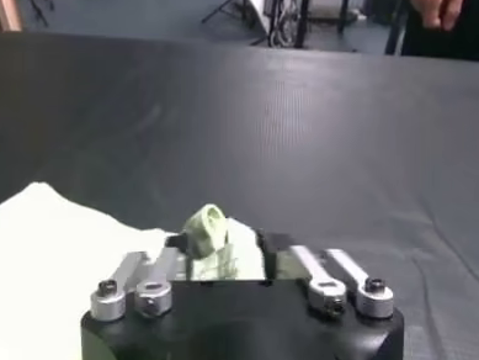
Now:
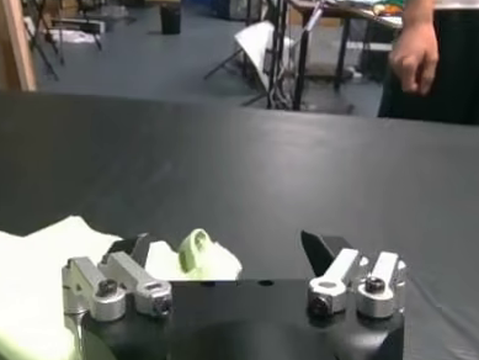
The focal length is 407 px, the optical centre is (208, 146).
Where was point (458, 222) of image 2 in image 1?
out of view
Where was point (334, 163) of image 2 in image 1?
[348, 106]
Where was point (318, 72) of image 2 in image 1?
[320, 14]
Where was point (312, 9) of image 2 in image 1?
out of view
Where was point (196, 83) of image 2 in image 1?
[193, 27]
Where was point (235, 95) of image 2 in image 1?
[234, 39]
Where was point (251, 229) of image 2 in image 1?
[254, 185]
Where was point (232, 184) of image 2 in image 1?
[230, 131]
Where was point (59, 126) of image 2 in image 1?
[33, 68]
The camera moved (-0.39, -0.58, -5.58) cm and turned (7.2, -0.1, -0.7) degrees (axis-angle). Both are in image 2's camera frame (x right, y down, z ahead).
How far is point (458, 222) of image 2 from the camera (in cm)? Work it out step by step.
In image 1: out of view, so can't triangulate
Depth ≈ 35.0 cm
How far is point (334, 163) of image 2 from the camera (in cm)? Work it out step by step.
In image 1: (348, 106)
Lens distortion: small
With the camera's turn undone = (348, 106) rotated by (-7.2, 0.1, 0.7) degrees = (348, 159)
Shift in x = 348 − 334 = 14 px
Pixels from centre = 348 − 208 = 140 px
Depth = (focal length × move right − pixels from centre × move ahead) / shift = (407 × (-0.39) − 140 × (-5.58)) / 14 = (-158.73 − (-781.2)) / 14 = 622.47 / 14 = 44.5 cm
